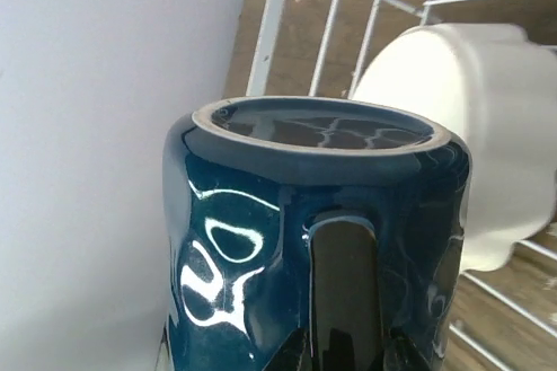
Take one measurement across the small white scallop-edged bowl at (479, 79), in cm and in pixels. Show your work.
Real size ≈ 11.3 cm
Edge pixels: (422, 26), (547, 222)
Apparent size = √((547 − 422)² + (222 − 26)²) = 232 px
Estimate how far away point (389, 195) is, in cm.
10.0
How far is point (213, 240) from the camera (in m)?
0.102
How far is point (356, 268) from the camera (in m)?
0.084
